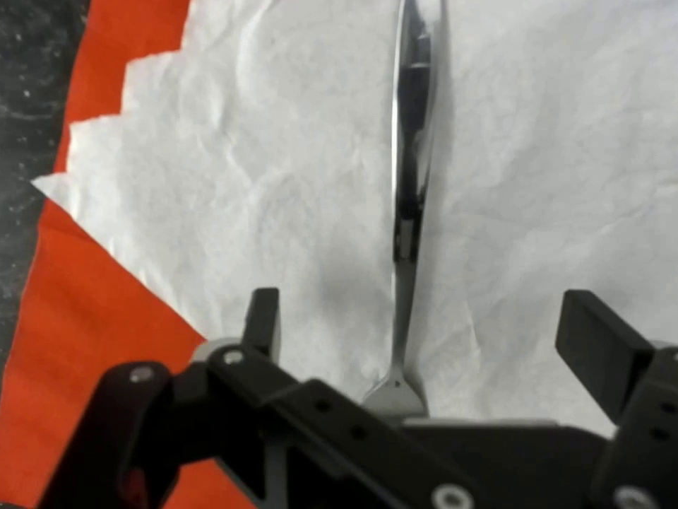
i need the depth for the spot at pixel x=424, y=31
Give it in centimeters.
14.2 cm
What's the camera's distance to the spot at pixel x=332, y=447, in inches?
3.2 in
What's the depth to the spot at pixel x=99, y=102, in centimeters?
14.8 cm
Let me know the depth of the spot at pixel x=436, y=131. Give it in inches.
6.0 in
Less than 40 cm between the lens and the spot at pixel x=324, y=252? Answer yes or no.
Yes
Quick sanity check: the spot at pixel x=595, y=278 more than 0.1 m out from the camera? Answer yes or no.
Yes
